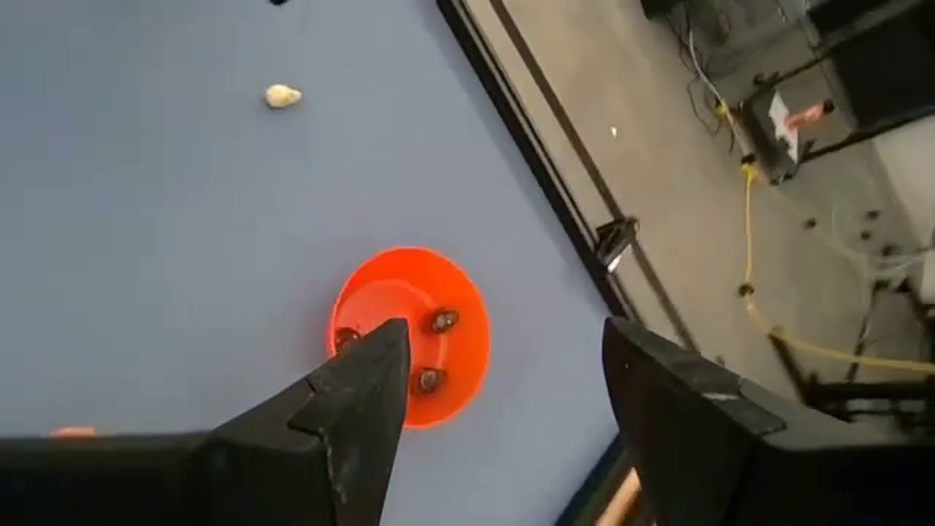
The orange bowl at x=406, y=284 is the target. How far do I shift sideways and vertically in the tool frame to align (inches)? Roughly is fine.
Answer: left by 2 in and down by 3 in
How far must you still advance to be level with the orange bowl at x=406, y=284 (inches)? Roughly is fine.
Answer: approx. 9 in
